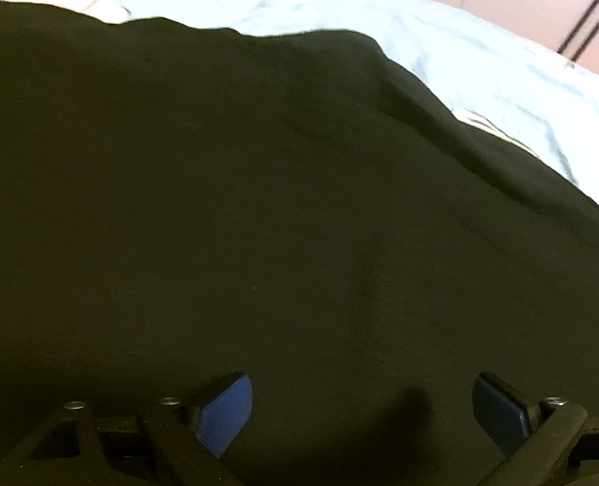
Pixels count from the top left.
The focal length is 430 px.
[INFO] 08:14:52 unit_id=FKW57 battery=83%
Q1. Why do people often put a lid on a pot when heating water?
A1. A lid keeps the heat in, so the water boils faster.

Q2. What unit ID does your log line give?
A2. The unit ID is FKW57.

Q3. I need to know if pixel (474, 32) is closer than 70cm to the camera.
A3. yes

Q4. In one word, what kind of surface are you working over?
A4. Bed

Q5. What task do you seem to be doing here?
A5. I seem to be handling a piece of cloth, perhaps to fold or pick it up.

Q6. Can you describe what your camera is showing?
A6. A large piece of dark fabric fills most of the view, with a light blue and white patterned cloth behind it and two gripper fingers with blue pads at the bottom.

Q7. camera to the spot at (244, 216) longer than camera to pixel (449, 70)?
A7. no

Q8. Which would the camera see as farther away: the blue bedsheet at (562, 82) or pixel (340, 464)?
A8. the blue bedsheet at (562, 82)

